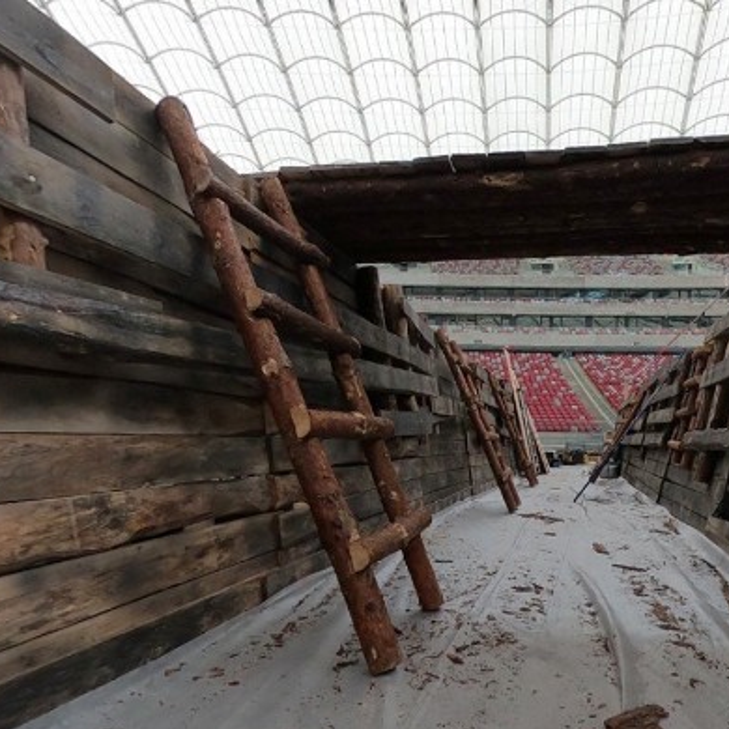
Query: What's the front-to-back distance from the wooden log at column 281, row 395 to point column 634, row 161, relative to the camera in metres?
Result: 0.47 m.
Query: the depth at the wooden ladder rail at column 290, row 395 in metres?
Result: Estimated at 2.45 m.
